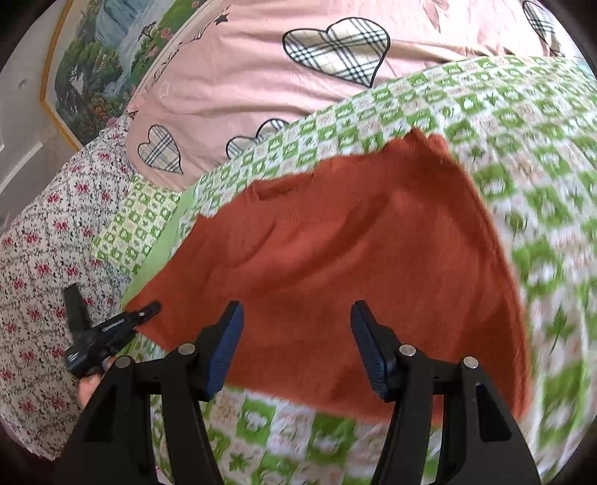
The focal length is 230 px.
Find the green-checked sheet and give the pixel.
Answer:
(522,157)

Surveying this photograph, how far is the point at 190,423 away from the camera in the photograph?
0.139 feet

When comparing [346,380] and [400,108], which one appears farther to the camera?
[400,108]

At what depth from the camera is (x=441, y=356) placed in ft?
0.354

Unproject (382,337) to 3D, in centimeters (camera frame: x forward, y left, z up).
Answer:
(8.1, -3.4, -3.6)

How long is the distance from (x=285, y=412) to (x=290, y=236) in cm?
19.2

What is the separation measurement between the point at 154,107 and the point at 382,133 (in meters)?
0.613

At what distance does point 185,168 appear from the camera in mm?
640

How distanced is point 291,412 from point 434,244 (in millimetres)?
176

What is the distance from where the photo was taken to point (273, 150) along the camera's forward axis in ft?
1.492

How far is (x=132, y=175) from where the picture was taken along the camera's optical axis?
0.688m

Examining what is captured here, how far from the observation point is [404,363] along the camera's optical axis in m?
0.067

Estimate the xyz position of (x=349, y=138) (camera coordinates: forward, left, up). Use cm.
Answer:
(33.3, -8.4, 17.3)

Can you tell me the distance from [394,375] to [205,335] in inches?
2.94

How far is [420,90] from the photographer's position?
0.277 meters

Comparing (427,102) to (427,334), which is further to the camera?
(427,102)

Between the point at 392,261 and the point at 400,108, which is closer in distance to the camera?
the point at 392,261

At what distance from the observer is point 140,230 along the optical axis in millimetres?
642
